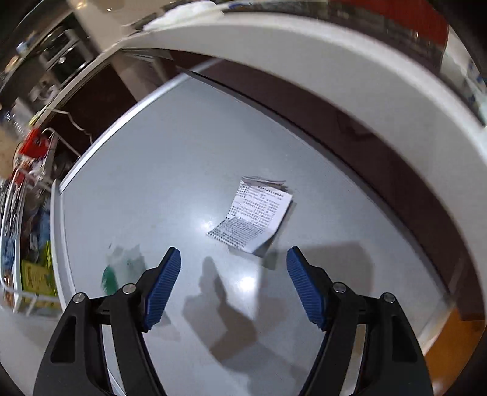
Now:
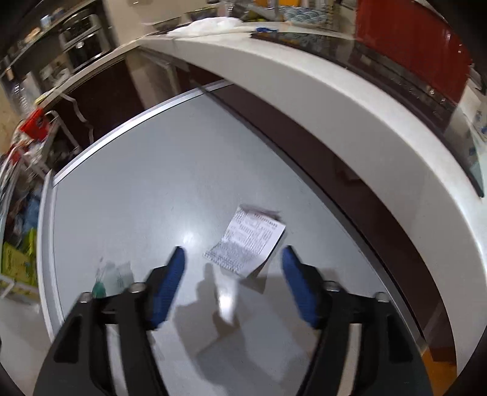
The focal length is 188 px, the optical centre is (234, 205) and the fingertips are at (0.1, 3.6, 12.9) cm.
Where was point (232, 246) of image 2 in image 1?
[237, 222]
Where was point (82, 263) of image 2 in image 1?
[93, 256]
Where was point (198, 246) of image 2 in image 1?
[202, 226]
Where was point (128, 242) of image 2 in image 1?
[135, 229]
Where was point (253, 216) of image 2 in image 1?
[257, 188]
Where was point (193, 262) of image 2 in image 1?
[198, 244]
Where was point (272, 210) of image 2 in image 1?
[277, 180]
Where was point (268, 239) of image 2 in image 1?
[275, 211]
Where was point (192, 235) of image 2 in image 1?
[196, 216]
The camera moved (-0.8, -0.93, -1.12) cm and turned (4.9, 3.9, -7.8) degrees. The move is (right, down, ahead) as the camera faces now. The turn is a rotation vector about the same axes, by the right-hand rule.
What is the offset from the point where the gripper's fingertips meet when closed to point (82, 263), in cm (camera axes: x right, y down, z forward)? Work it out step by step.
Match in image 1: (93, 256)
Lens distortion: too large to triangulate
Depth ≈ 16.5 cm
Right of the camera ≈ -18.7 cm
Down from the camera ≈ 7.2 cm
From the fingertips = (right, down, depth) - fingertips = (-18.7, 7.2, 16.5) - (0.1, 3.6, 12.9) = (-18.8, 3.6, 3.6) cm
Between the fingers? no
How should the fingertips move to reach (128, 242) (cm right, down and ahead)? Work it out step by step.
Match in image 1: (135, 229)
Lens distortion: too large to triangulate
Depth ≈ 17.6 cm
Right of the camera ≈ -11.4 cm
Down from the camera ≈ 3.9 cm
From the fingertips = (right, down, depth) - fingertips = (-11.4, 3.9, 17.6) - (0.1, 3.6, 12.9) = (-11.5, 0.3, 4.7) cm
Between the fingers? no
